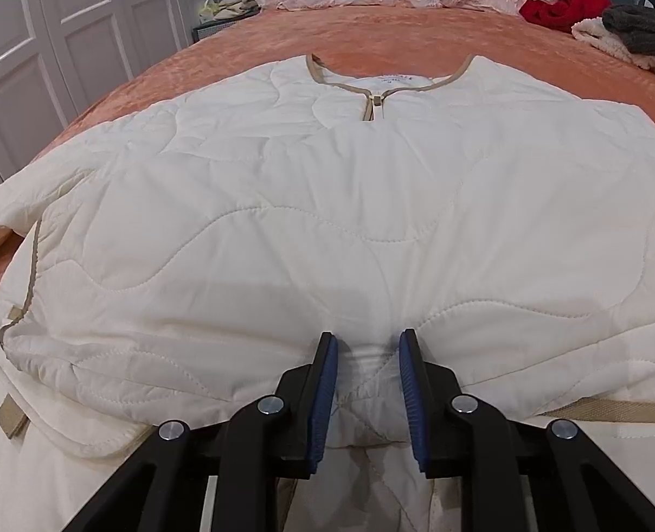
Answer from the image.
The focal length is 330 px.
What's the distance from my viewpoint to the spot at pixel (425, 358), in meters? Estimated at 0.111 meters.
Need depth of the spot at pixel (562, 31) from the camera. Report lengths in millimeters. The depth is 671 millimeters.
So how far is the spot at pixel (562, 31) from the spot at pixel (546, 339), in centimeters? Best guess: 117.0 centimeters.
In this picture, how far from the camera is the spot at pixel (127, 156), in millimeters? Approximately 235 millimeters.
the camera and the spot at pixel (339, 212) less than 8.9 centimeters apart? no
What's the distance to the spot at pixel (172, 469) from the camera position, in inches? About 2.2 inches.
